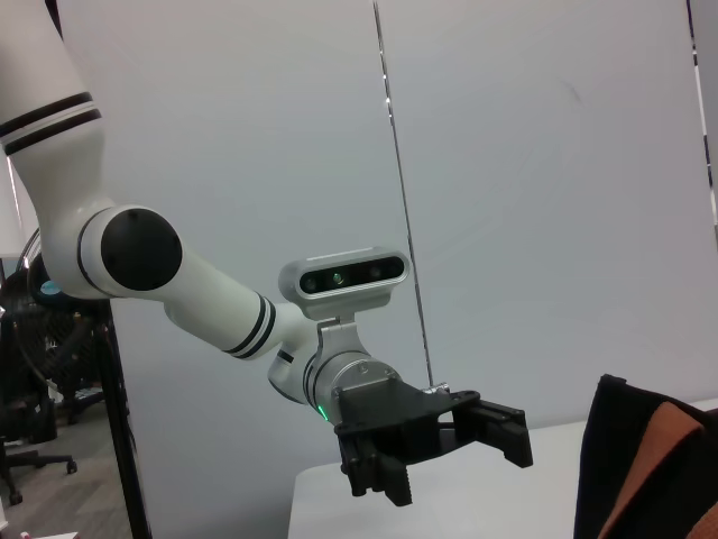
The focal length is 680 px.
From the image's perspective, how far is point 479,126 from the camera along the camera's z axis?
0.868 m

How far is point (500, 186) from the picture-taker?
0.877 metres

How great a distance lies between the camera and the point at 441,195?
873mm

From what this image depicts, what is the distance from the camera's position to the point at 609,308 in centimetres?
90.0

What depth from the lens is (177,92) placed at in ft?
2.773

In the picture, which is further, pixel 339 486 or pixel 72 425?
pixel 72 425

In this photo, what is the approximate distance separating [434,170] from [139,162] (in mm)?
370

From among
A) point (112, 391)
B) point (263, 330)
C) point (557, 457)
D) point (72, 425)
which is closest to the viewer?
point (263, 330)

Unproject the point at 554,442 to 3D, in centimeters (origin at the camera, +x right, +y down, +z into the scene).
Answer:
(23.0, 21.0, 83.4)

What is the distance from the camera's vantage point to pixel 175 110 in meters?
0.847

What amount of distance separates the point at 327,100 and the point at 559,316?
410 millimetres

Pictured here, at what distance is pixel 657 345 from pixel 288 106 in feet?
1.883

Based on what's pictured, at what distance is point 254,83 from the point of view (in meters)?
0.849

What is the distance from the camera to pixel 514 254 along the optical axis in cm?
88.6

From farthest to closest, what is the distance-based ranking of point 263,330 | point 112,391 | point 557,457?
1. point 112,391
2. point 557,457
3. point 263,330

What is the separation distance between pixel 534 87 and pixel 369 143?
0.724 feet

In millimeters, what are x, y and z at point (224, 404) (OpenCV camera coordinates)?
(-183, 173, 882)

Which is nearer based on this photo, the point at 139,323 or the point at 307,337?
the point at 307,337

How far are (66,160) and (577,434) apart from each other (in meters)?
0.662

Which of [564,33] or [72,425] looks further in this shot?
[72,425]

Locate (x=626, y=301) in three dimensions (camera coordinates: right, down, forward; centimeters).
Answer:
(34.2, 4.0, 90.0)

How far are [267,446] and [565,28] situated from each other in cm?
65.5

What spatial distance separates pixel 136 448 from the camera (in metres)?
0.880
